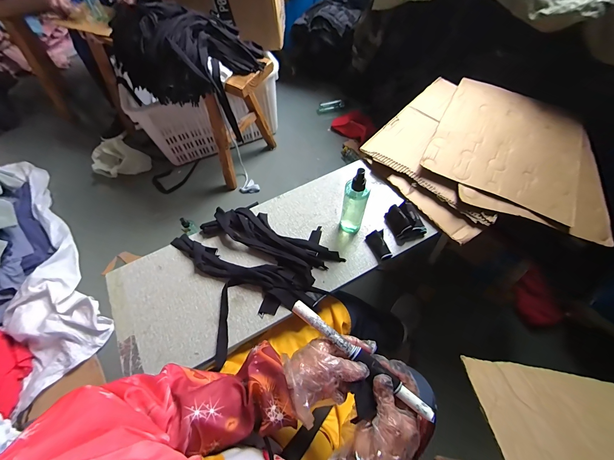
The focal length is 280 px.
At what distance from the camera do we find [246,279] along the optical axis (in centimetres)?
59.6

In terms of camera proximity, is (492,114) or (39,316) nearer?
(492,114)

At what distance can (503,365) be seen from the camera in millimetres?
456

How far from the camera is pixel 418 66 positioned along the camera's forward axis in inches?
46.44

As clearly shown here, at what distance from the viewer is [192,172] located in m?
1.410

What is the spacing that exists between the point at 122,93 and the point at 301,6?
101.2 cm

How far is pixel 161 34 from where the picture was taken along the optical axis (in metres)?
0.929

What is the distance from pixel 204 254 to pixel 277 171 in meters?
0.835

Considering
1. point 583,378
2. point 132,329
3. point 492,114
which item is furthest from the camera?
point 492,114

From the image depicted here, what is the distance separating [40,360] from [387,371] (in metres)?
1.290

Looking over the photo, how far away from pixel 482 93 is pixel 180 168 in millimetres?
1330

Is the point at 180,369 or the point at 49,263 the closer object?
the point at 180,369

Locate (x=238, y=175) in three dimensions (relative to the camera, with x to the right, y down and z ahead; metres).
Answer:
(-0.340, -0.272, 1.376)

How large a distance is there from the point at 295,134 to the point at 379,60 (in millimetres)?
546

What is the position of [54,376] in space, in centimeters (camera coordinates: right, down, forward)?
(-88.1, 51.2, 96.5)

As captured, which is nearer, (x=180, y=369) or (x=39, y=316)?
(x=180, y=369)

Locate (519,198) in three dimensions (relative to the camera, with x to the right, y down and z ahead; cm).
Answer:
(48.0, -7.2, 62.6)

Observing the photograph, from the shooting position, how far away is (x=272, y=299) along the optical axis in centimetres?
58.1

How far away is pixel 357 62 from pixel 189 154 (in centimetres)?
98.1

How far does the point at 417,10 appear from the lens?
1.168 meters

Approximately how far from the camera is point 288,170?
137.9 cm

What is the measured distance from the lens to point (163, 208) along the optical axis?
138.7 centimetres

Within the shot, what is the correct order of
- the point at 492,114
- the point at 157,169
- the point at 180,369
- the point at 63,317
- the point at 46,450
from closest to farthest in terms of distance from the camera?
the point at 46,450, the point at 180,369, the point at 492,114, the point at 63,317, the point at 157,169
